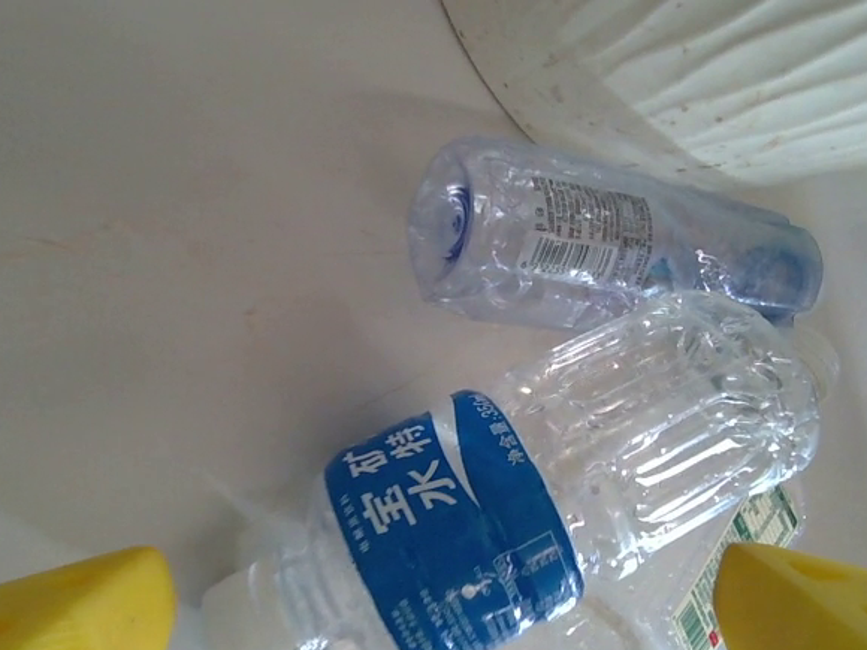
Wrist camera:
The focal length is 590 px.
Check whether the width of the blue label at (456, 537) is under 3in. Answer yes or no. Yes.
